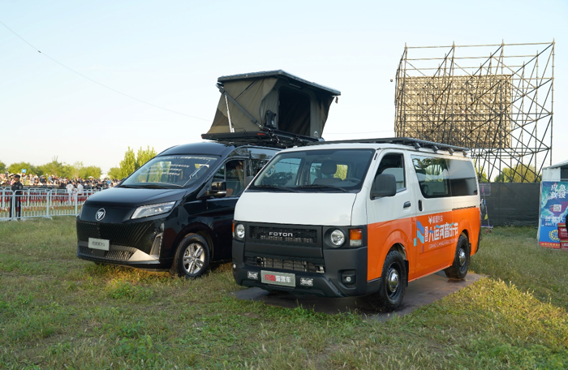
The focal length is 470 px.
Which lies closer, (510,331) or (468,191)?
(510,331)

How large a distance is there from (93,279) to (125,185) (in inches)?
65.6

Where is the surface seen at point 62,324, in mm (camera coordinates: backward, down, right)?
(-4891, 1470, -2323)

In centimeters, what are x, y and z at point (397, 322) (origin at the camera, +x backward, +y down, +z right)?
(-516, 153, 126)

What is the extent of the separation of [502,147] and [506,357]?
90.8 ft

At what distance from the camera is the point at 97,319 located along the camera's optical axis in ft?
16.5

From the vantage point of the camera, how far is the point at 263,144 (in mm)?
9531

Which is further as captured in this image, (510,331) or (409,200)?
(409,200)

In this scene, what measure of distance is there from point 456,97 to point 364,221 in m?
28.8

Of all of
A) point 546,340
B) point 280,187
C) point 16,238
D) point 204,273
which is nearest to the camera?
point 546,340

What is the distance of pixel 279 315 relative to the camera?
18.0 feet

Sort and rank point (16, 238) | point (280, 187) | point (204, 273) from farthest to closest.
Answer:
point (16, 238) > point (204, 273) > point (280, 187)

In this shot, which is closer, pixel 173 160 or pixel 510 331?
pixel 510 331

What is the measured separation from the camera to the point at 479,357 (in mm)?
4117

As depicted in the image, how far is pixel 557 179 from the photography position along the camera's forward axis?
16344 mm

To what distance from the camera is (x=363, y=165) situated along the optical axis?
5625mm

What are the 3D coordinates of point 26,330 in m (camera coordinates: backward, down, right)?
(-4.57, 1.43, -2.53)

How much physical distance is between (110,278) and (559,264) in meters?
8.86

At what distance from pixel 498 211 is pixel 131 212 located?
17.7 metres

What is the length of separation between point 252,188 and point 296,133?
5.59 metres

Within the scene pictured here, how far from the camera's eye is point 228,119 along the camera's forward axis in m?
10.6

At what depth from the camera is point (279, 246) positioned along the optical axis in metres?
5.37

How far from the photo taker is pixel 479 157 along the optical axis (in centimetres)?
2841
